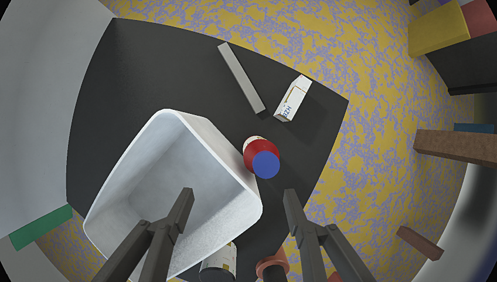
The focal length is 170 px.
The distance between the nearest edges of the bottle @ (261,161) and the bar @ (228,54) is 4.2 centimeters.
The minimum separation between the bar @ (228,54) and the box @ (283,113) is 2.1 centimeters.
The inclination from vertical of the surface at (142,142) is 0 degrees.
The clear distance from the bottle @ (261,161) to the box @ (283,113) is 4.9 centimeters.
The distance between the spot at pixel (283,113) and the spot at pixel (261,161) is 12.5 centimeters.
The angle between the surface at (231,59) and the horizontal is 0 degrees.
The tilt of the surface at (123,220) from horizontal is 90 degrees.
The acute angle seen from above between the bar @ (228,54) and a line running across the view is 61 degrees.
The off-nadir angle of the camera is 5 degrees.
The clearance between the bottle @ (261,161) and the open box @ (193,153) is 0.5 centimeters.
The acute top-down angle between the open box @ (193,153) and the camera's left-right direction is 43 degrees.
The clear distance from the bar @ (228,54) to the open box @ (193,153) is 7.6 centimeters.
